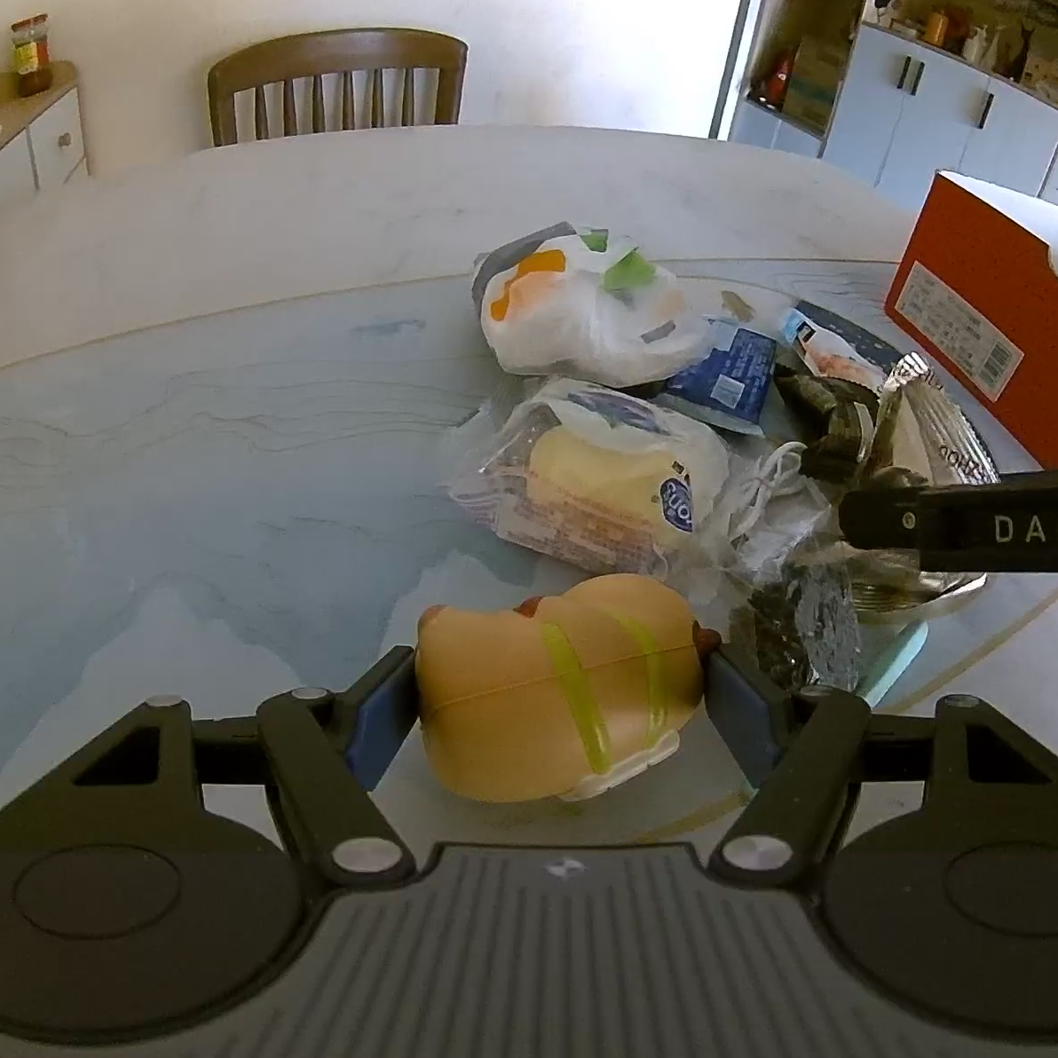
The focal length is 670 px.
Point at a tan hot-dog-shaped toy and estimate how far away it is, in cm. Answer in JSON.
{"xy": [560, 690], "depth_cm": 12.2}
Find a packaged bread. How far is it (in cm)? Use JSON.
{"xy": [596, 486], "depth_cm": 19.6}
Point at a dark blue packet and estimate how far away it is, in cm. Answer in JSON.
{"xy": [730, 378], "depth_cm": 28.7}
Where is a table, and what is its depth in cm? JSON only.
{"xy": [125, 440], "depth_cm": 23.1}
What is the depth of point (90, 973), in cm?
3.4
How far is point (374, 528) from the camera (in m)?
0.221
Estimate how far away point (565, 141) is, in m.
0.556
